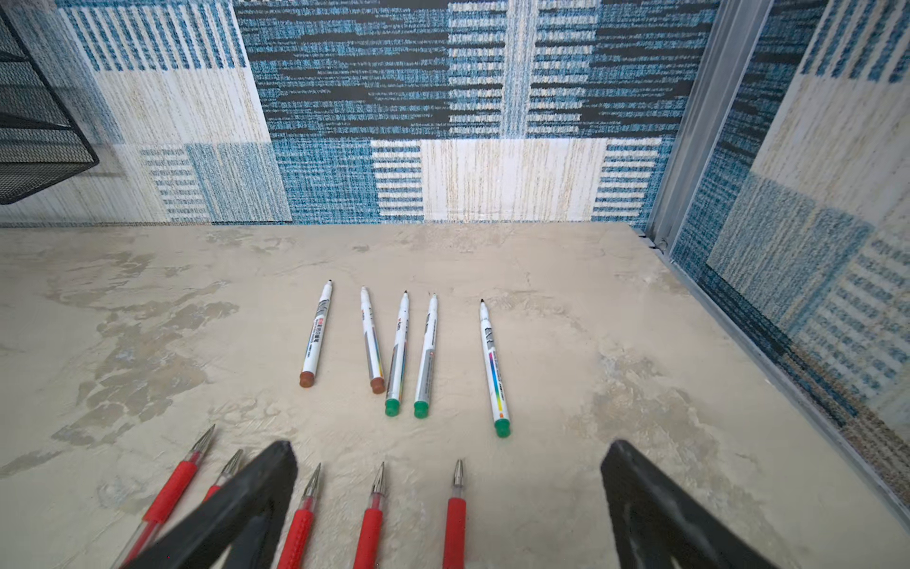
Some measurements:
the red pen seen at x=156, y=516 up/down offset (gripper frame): 10 cm down
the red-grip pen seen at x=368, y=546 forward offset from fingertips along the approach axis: 3 cm
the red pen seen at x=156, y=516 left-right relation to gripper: left
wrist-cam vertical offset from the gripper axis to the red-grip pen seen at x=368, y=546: 10 cm down
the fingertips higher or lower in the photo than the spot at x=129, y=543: higher
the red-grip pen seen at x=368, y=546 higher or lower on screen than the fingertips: lower
